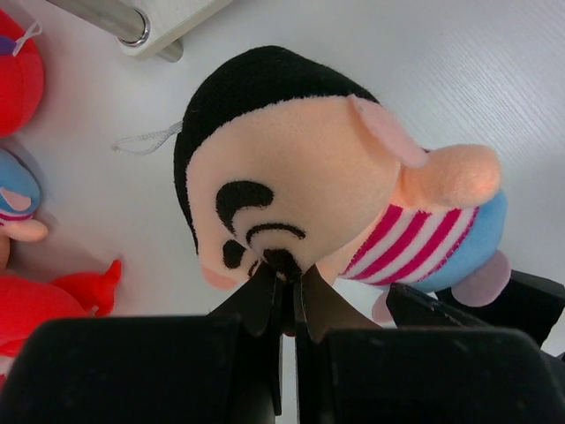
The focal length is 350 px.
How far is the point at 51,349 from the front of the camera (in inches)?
1.29

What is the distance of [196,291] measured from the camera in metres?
0.382

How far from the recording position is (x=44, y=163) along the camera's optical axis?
38.6 centimetres

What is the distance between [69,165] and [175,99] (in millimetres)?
147

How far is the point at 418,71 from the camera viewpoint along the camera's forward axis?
0.308 metres

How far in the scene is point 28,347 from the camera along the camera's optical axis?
34 mm

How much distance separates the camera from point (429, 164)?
12.3cm

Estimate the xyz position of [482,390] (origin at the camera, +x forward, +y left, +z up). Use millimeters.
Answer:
(30, -17, -16)

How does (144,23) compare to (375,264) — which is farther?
(144,23)

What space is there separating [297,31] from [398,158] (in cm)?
27.2

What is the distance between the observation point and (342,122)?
8.9 cm

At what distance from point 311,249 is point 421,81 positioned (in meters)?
0.269

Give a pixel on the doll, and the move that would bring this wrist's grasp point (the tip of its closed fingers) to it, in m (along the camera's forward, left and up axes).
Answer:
(300, 169), offset (-0.057, -0.003, 0.031)

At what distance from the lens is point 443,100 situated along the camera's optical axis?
1.014ft

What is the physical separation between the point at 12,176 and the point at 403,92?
1.292 feet

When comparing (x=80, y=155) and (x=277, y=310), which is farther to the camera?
(x=80, y=155)

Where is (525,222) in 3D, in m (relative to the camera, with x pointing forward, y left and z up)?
(0.316, -0.221, -0.009)

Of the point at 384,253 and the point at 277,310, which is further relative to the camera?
the point at 384,253
